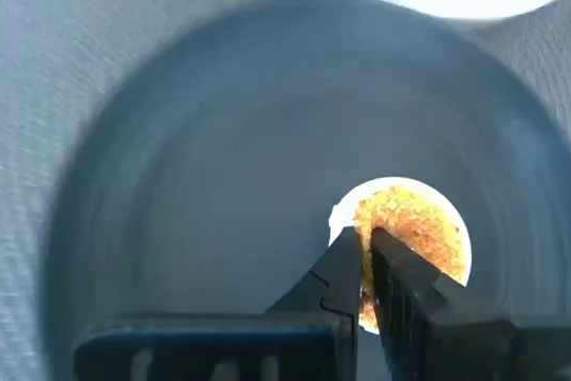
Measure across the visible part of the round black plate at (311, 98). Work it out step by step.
Actual size ~ 18.6 cm
Edges: (56, 206), (564, 143)
Size in pixels = sqrt((564 - 56)**2 + (206 - 143)**2) = 512 px
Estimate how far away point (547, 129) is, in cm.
14.0
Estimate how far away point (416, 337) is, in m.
0.06
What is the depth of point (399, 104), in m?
0.15
